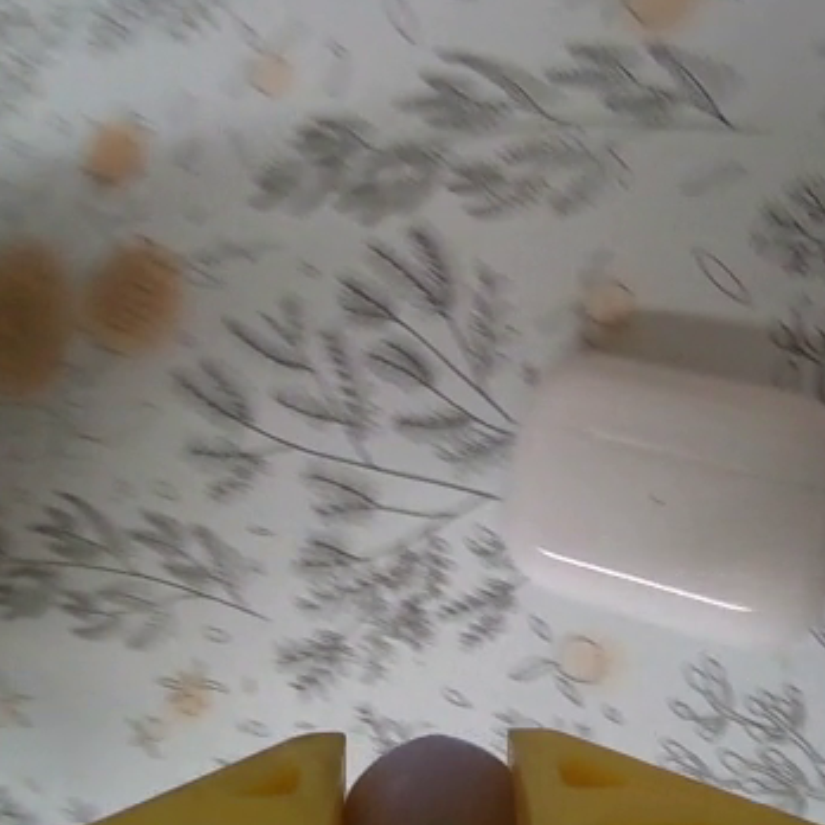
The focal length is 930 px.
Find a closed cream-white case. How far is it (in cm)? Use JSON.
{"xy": [683, 496], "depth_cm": 15.3}
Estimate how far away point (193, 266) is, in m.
0.224
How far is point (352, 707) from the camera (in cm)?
20.1
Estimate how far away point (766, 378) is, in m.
0.168
